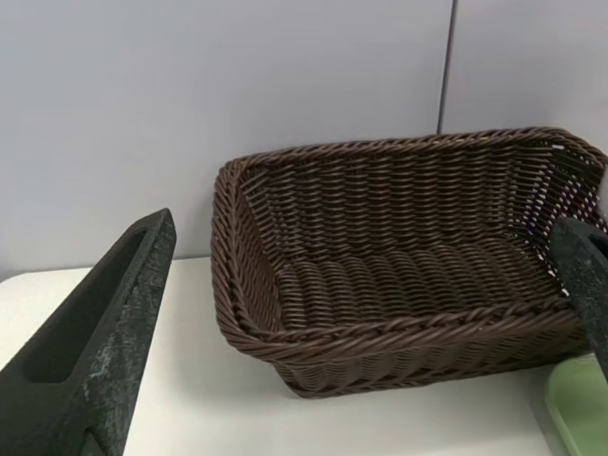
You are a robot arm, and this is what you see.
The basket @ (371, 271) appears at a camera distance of 43.3 cm.
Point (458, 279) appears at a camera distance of 41.7 cm.
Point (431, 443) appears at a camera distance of 31.8 cm.
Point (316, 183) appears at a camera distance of 41.5 cm.
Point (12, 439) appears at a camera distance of 6.4 cm.
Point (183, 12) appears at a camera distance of 34.9 cm.
